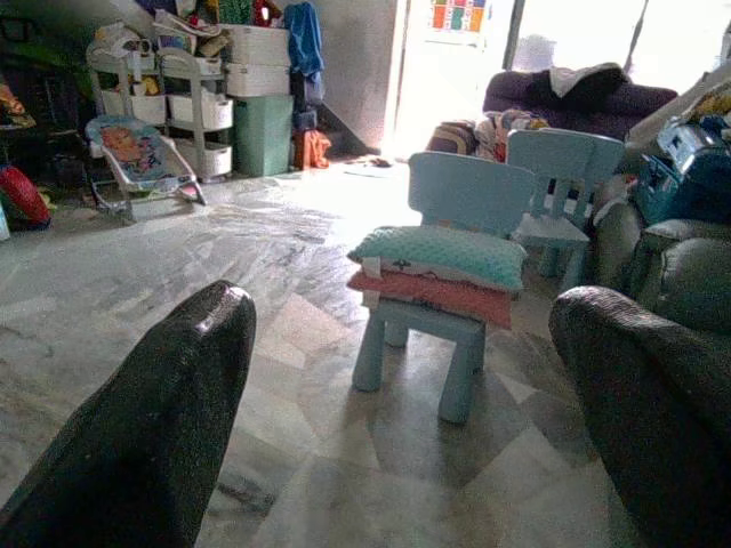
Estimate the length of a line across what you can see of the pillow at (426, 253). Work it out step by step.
Real span ≈ 41.8 cm
Edges: (357, 246), (522, 263)
Span in the image = √((522 − 357)² + (263 − 246)²) = 166 px
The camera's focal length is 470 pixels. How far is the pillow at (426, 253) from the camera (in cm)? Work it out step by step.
Depth = focal length × real span / span in the image = 470 × 41.8 / 166 = 118.3 cm
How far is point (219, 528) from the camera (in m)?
0.940
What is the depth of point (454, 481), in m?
1.095
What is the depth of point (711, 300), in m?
0.909
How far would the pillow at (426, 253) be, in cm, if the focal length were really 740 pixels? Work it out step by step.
Depth = focal length × real span / span in the image = 740 × 41.8 / 166 = 186.3 cm
